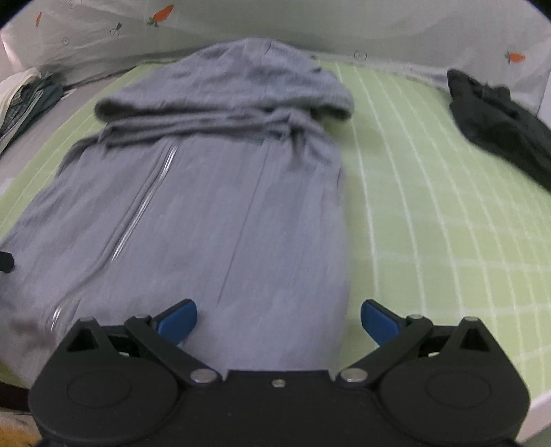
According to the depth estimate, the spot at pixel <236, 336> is 5.3 inches from the camera.
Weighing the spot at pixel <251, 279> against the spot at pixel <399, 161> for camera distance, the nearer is the spot at pixel <251, 279>.
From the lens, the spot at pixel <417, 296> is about 6.6 inches away.
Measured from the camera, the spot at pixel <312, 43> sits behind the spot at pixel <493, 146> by 5.8 inches.
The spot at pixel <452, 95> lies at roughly 15.1 inches from the camera.
